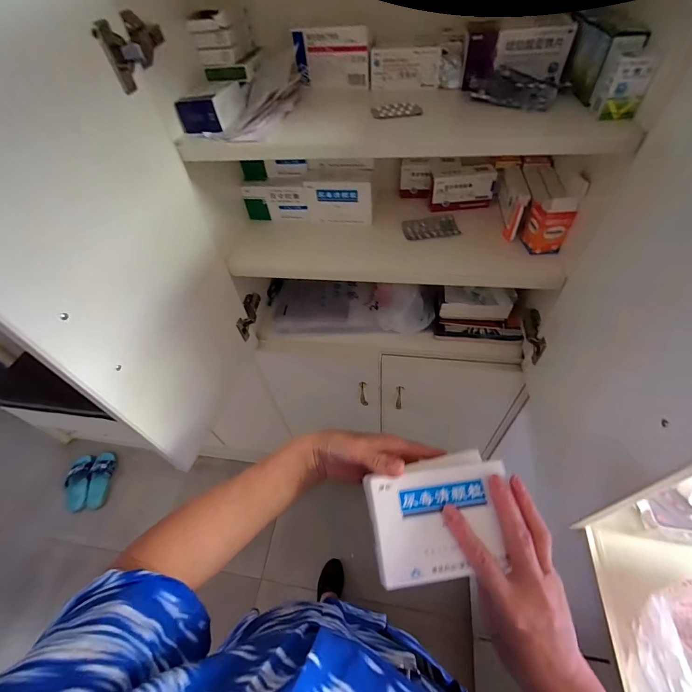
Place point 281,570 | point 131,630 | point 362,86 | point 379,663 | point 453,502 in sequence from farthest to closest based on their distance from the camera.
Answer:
1. point 281,570
2. point 362,86
3. point 453,502
4. point 379,663
5. point 131,630

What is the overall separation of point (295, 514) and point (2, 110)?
1394 millimetres

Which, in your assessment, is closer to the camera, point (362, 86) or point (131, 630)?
point (131, 630)

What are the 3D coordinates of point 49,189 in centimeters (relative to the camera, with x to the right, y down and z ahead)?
(-30.0, -15.9, 34.4)

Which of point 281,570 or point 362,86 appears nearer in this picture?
point 362,86

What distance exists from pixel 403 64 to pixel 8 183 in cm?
54.4

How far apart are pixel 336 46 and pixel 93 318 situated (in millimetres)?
552

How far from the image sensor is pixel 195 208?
1.709ft

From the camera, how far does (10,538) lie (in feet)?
4.704

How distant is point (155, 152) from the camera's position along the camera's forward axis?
438 mm

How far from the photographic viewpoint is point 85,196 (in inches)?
14.78

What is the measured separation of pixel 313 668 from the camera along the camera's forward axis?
0.742 feet

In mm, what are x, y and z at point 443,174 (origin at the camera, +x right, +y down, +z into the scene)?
(188, -332, 659)

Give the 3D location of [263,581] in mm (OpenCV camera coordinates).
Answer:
(-303, 864, 1247)

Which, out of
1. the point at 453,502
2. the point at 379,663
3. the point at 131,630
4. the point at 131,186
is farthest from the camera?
the point at 131,186

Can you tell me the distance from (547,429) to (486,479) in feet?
1.152

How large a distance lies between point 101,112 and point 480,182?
604 mm

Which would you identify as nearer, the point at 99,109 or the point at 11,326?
the point at 11,326

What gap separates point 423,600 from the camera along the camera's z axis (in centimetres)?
110.3

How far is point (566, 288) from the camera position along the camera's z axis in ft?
1.772

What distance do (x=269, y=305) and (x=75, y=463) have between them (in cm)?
143.5

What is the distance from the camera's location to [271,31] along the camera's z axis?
60.9cm

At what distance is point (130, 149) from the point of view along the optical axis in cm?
41.1
